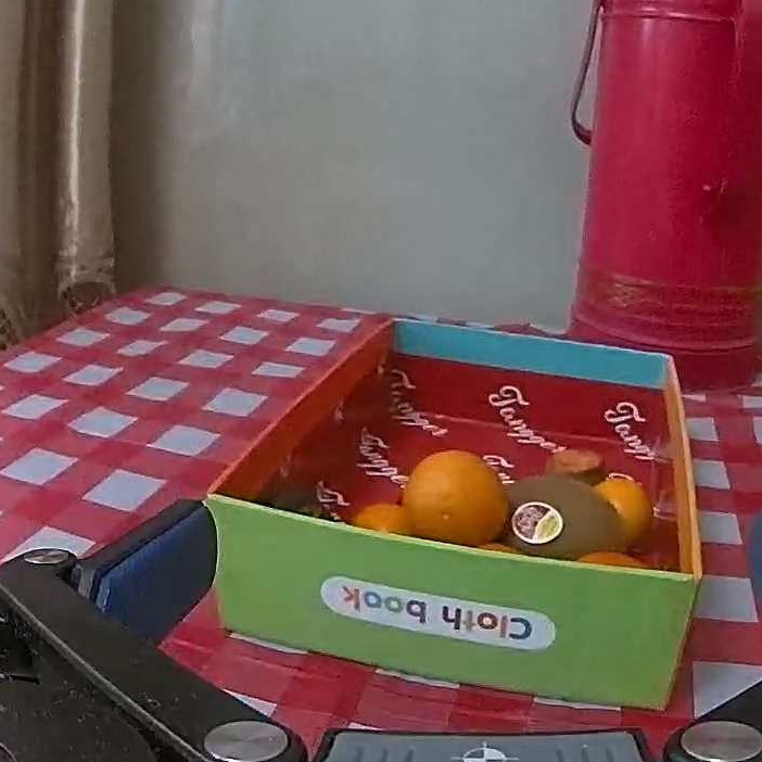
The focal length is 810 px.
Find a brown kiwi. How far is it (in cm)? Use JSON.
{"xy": [560, 515], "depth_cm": 29.8}
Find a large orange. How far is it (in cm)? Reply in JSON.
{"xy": [452, 495], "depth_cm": 28.7}
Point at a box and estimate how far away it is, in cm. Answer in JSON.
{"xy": [591, 633], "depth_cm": 23.9}
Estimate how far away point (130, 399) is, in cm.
45.8
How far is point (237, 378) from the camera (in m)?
0.515
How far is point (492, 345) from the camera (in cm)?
46.7
